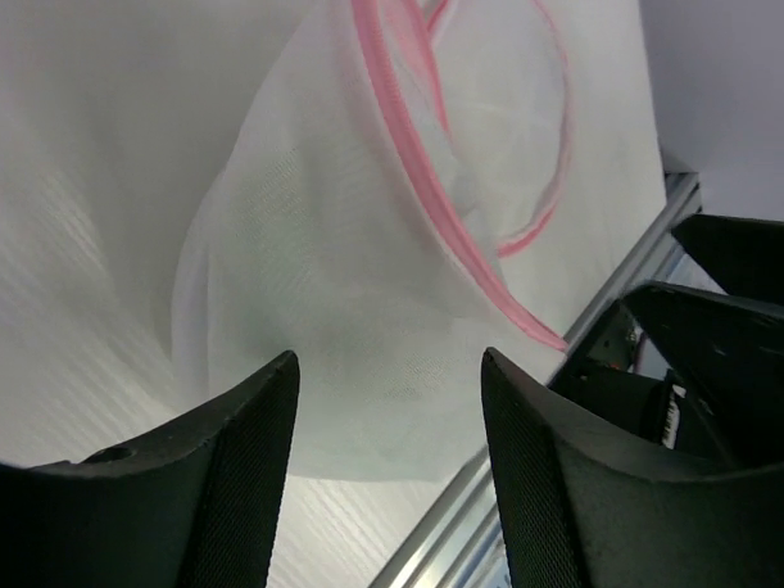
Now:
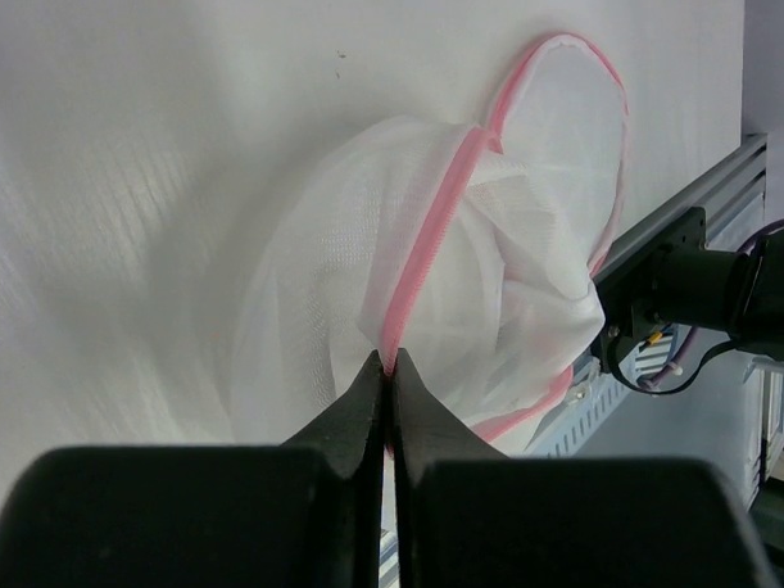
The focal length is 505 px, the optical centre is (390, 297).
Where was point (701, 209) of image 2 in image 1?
[624, 302]
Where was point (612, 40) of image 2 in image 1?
[484, 206]
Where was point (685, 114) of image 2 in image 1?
[593, 217]
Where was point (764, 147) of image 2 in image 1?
[696, 186]
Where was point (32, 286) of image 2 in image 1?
out of view
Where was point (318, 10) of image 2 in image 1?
[91, 419]
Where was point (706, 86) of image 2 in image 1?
[614, 174]
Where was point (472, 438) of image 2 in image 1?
on the gripper
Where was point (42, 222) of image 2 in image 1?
out of view
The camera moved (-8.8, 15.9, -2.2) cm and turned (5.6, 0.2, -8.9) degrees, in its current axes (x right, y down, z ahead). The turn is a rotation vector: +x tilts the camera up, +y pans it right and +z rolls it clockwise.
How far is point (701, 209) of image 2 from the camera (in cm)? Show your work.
In image 1: (624, 302)
Lens distortion: small
With the camera's turn undone = (624, 302) rotated by (-5.6, -0.2, 8.9) degrees = (617, 388)
Parallax in y = 388 − 209 = 179 px
Pixels from centre = 388 − 297 = 91 px
Depth = (focal length × move down − pixels from centre × move ahead) / parallax = (505 × 15.9 − 91 × (-2.2)) / 179 = (8029.5 − (-200.2)) / 179 = 8229.7 / 179 = 46.0 cm
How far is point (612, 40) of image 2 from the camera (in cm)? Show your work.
In image 1: (484, 206)
Lens distortion: small
With the camera's turn undone = (484, 206) rotated by (-5.6, -0.2, 8.9) degrees = (490, 271)
Parallax in y = 271 − 40 = 231 px
Pixels from centre = 271 − 297 = -26 px
Depth = (focal length × move down − pixels from centre × move ahead) / parallax = (505 × 15.9 − (-26) × (-2.2)) / 231 = (8029.5 − 57.2) / 231 = 7972.3 / 231 = 34.5 cm
